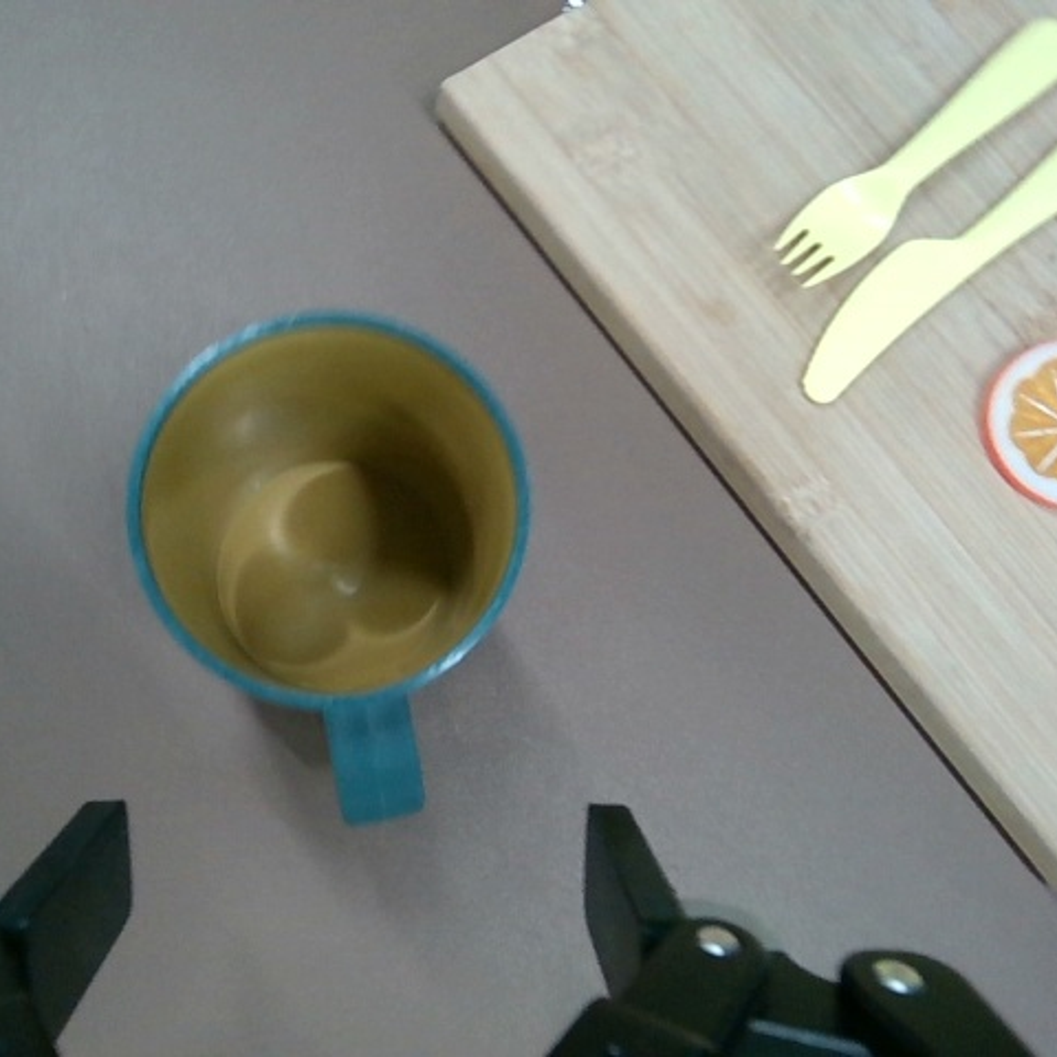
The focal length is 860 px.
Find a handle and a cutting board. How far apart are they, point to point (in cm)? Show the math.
Handle: pixel (375, 760), depth ≈ 17.7 cm
Cutting board: pixel (655, 137), depth ≈ 29.3 cm
Gap in the image plane ≈ 20.6 cm
Depth gap = 29.3 - 17.7 = 11.6 cm
Straight-line distance = √(gap in the image plane² + depth gap²) = √(20.6² + 11.6²) = 23.6 cm
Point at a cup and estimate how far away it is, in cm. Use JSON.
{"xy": [331, 494], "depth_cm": 27.2}
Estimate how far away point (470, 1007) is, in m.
0.244
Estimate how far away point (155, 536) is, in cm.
18.7
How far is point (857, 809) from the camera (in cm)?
26.4
